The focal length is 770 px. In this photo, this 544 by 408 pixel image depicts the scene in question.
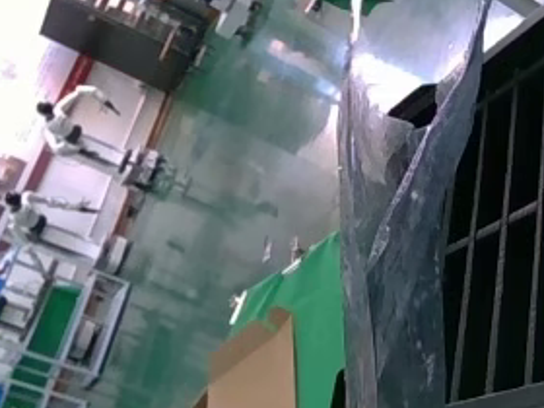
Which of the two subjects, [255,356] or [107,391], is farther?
[107,391]

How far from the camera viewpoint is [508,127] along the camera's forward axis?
2.091 feet

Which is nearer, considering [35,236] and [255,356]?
[255,356]

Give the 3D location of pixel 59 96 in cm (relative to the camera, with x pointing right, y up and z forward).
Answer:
(-215.1, 110.2, 794.3)

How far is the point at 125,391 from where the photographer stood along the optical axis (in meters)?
5.327

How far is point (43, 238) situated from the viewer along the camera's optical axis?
7.074 meters

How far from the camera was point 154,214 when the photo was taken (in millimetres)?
6947

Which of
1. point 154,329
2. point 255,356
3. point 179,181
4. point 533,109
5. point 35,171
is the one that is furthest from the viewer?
point 35,171

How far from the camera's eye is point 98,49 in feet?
25.899

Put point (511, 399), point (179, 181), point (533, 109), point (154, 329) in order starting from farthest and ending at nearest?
point (179, 181)
point (154, 329)
point (533, 109)
point (511, 399)

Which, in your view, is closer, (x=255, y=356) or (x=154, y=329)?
(x=255, y=356)

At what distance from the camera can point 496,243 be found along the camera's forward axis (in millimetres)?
575

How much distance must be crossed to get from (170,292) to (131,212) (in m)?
2.627

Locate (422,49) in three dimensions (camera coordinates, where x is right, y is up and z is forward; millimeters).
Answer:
(545, 558, 2713)

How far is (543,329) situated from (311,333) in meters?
0.703

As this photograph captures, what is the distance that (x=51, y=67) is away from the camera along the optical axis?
26.154 ft

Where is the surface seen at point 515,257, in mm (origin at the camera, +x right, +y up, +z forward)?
(179, -39, 548)

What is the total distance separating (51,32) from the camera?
7844 mm

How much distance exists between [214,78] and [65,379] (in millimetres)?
2860

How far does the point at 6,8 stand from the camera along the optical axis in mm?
7949

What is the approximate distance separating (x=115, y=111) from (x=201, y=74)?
0.956m

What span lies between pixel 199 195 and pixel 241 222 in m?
1.314

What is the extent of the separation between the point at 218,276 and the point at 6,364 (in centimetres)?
287.9
